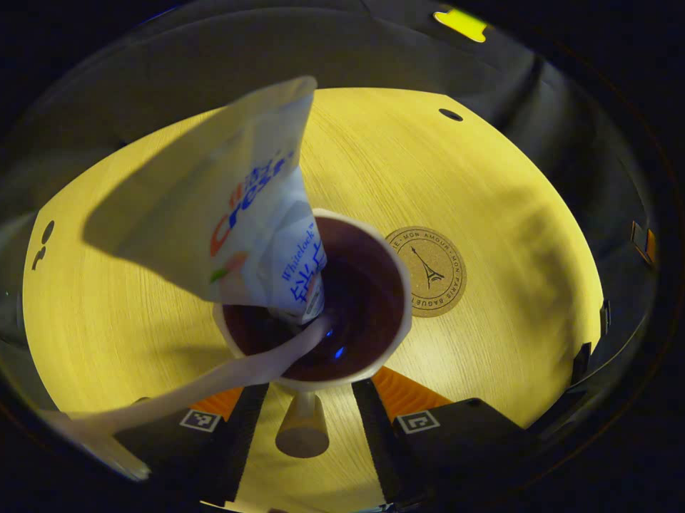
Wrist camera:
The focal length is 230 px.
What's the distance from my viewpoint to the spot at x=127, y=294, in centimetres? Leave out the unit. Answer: 15
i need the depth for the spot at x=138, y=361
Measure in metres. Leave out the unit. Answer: 0.13
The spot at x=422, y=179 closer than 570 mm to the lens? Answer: Yes.
